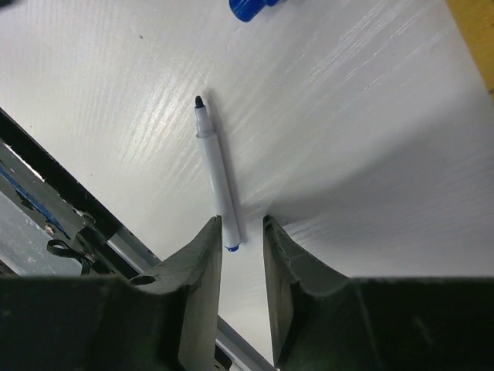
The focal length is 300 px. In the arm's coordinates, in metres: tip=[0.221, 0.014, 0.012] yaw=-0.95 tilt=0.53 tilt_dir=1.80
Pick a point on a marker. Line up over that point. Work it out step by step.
Marker: at (206, 135)
Spot straight below the gripper: (249, 212)
Offset right in the picture ≈ -0.019 m
Offset up in the picture ≈ 0.041 m
Picture right, in the arm's axes = (cos(yaw), sin(yaw)) = (cos(-0.95), sin(-0.95)) = (0.582, -0.813)
Picture up, in the arm's axes = (-sin(yaw), cos(yaw)) = (0.813, 0.582)
Move = offset right × picture right + offset up × picture up = -0.019 × (0.582, -0.813) + 0.041 × (0.813, 0.582) = (0.022, 0.039) m
New position = tip + move = (0.221, 0.014) + (0.022, 0.039) = (0.243, 0.053) m
Distance to move = √(0.022² + 0.039²) = 0.045 m
Lined up to begin with (within 0.02 m)? 0.045 ≥ 0.02, so no
